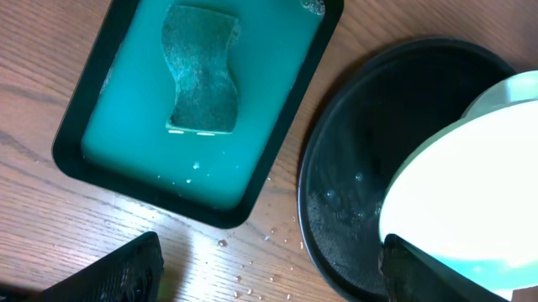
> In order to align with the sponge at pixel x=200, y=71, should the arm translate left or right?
left
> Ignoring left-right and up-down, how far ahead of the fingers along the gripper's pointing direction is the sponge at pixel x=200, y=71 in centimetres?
19.4 centimeters
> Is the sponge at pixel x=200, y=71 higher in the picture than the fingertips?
yes
